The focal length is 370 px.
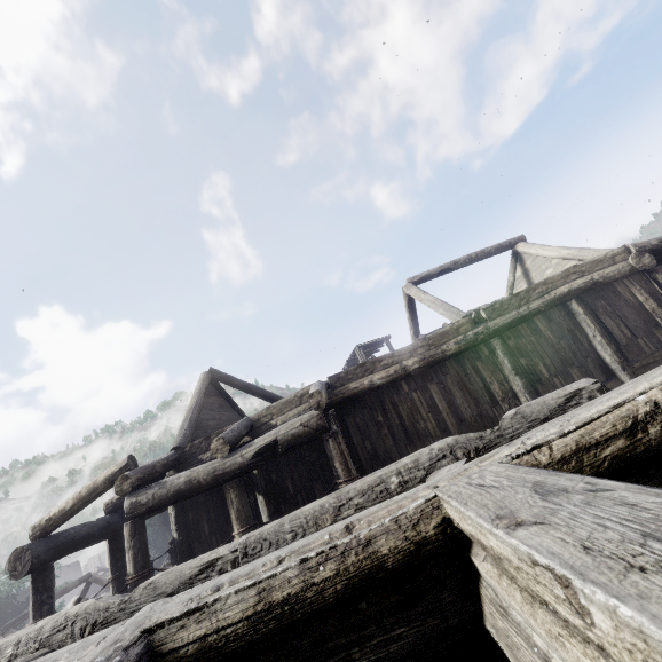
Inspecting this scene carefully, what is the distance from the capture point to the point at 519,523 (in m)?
1.15

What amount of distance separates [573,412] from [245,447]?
6.56 m

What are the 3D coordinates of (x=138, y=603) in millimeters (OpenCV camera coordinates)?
(-2016, 2852, 3744)

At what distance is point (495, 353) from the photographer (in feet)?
31.9

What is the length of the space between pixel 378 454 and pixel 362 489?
18.4ft

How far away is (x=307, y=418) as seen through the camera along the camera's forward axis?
24.8 feet

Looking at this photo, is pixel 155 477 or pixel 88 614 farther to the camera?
pixel 155 477

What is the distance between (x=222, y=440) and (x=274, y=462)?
7.67ft

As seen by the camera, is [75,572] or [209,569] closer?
[209,569]

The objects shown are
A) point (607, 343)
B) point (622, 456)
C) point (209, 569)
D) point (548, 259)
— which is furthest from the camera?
point (548, 259)

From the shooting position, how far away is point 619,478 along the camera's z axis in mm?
1933

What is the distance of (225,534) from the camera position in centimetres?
920

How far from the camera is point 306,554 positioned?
190cm

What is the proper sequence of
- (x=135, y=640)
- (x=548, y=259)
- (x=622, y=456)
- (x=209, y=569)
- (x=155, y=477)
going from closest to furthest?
1. (x=135, y=640)
2. (x=622, y=456)
3. (x=209, y=569)
4. (x=155, y=477)
5. (x=548, y=259)

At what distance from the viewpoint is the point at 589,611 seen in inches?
30.4

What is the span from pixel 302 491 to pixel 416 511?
318 inches

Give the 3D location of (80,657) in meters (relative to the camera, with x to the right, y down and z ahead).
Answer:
(-1.28, 1.68, 1.82)

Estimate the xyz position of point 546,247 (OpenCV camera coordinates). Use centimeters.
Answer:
(776, -294, 1324)

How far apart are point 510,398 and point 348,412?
13.7 feet

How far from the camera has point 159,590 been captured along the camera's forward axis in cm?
377

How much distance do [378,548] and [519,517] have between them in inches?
35.2

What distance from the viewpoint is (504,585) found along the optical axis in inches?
54.5

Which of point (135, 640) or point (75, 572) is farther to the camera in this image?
point (75, 572)
